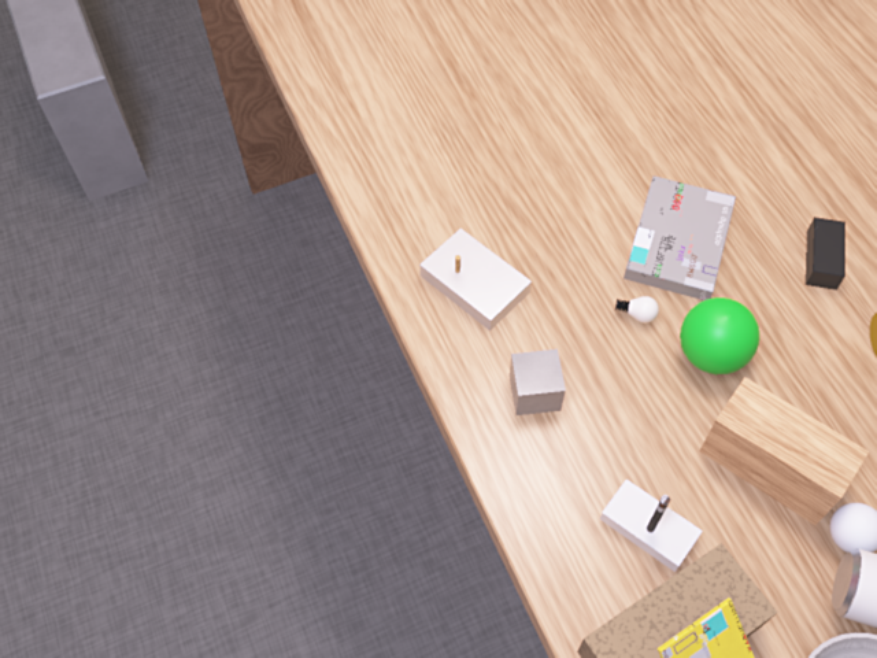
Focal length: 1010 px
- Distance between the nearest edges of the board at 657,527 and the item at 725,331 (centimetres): 12.0
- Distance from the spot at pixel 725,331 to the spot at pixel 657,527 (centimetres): 17.2
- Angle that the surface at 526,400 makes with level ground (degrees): 89
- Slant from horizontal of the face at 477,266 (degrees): 0
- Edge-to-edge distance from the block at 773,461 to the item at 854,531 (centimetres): 0.5
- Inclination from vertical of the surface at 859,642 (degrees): 29
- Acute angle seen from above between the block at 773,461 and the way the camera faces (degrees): 51
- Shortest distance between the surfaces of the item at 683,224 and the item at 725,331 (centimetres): 2.4
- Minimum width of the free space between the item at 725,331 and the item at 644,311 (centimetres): 2.7
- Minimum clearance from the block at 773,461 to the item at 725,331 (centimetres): 2.2
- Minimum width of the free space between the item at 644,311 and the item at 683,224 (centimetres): 2.2
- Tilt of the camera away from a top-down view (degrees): 30
